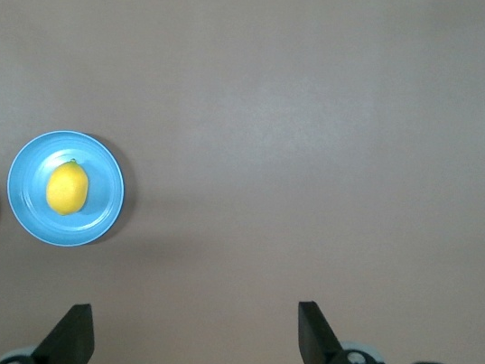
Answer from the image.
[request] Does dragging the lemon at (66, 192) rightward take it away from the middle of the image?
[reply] no
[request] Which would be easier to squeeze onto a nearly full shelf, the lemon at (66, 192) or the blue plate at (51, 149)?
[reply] the lemon
